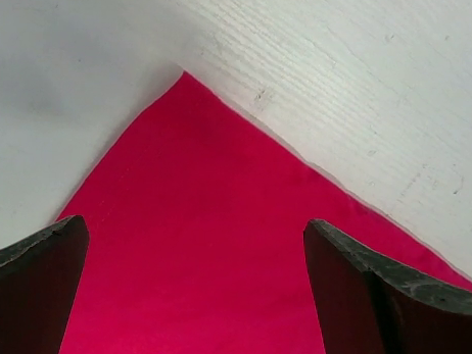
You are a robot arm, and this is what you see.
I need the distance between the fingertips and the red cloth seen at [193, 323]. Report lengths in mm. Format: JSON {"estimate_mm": 127}
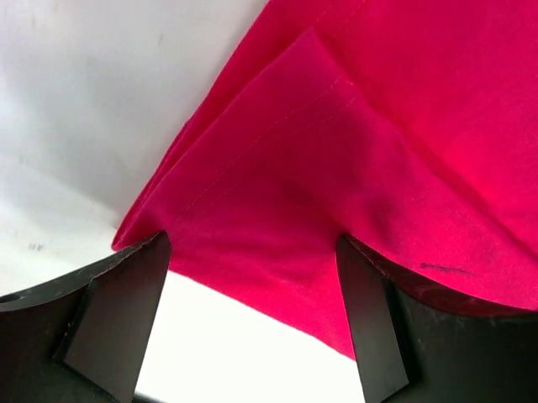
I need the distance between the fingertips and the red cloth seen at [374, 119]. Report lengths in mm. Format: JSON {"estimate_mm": 73}
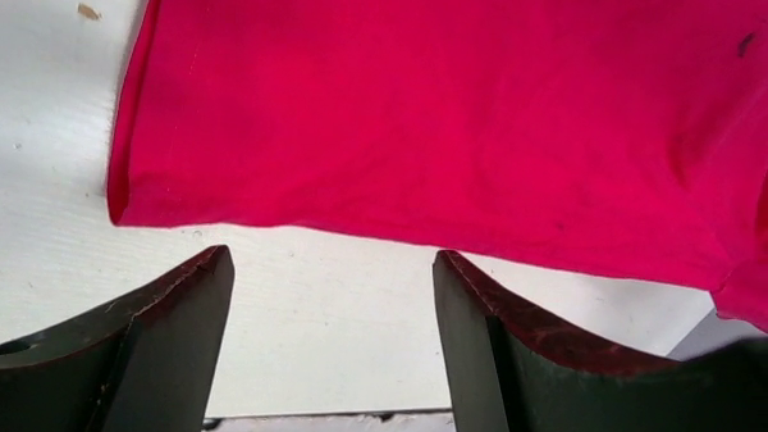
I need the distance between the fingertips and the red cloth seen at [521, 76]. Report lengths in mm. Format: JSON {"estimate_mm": 171}
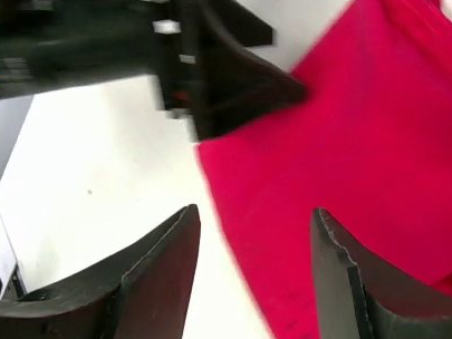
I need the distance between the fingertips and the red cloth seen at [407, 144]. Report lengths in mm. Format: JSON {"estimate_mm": 160}
